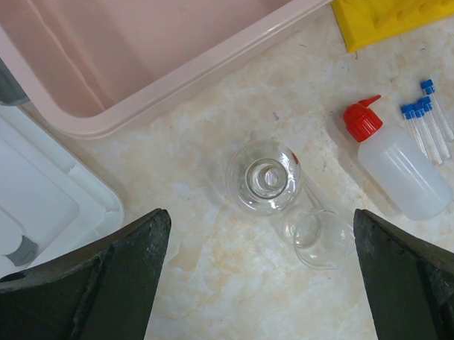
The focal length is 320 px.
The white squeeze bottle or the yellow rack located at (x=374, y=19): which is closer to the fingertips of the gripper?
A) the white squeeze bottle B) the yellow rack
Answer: A
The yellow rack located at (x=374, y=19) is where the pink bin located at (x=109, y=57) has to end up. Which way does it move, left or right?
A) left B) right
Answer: B
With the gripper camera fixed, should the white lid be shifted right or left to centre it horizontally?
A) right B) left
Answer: A
